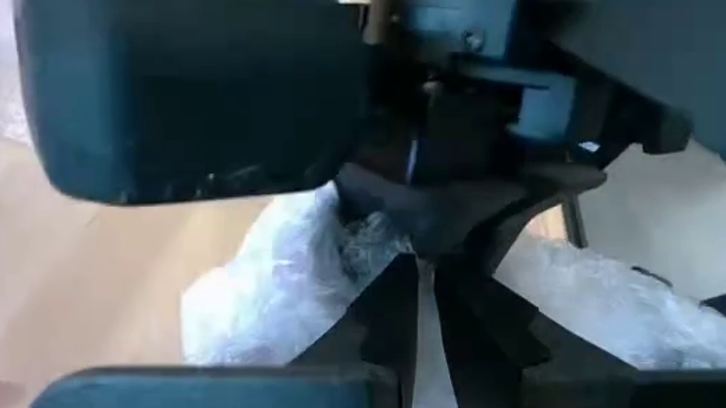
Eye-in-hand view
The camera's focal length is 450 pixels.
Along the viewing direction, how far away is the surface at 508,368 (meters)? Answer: 0.06 meters
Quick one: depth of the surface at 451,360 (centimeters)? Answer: 9 centimeters
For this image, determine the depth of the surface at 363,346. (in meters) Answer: 0.06 meters
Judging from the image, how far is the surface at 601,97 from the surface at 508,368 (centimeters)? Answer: 6 centimeters
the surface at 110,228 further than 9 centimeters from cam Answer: yes
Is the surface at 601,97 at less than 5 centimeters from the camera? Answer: no
